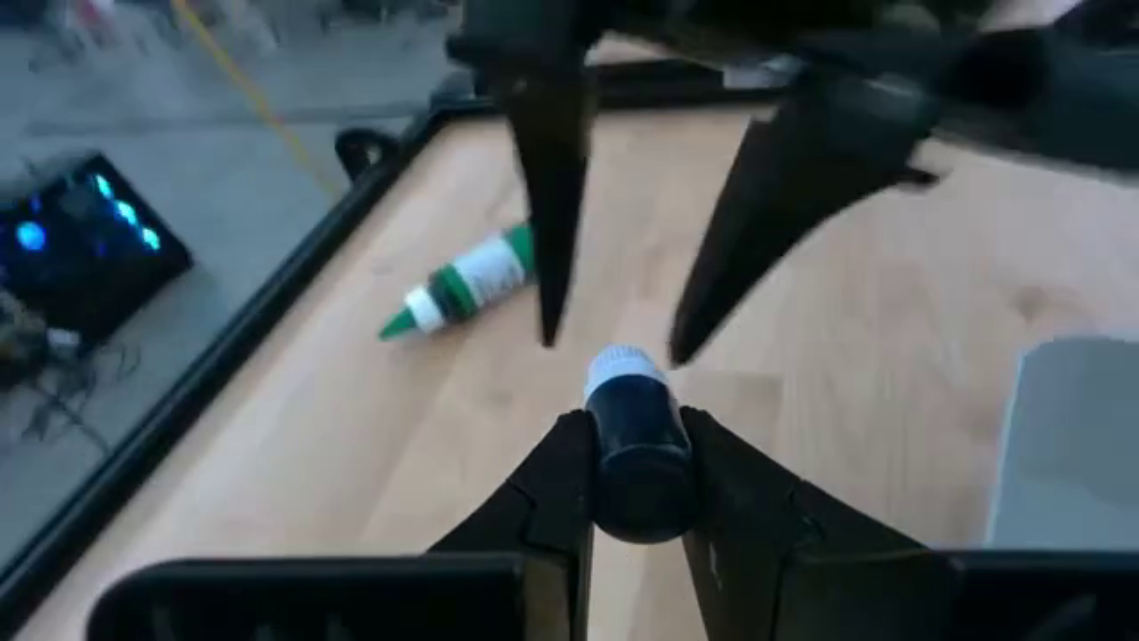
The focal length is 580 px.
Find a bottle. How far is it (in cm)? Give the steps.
Position in the image: (488, 273)
Edge pixels: (445, 267), (474, 314)
Span in the image = sqrt((474 - 445)**2 + (314 - 267)**2) = 55 px
Actual span ~ 3.4 cm
Distance = focal length * actual span / span in the image = 580 * 3.4 / 55 = 35.9 cm
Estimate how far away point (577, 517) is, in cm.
6.6
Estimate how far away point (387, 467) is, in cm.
30.8
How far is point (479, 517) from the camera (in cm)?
6.6
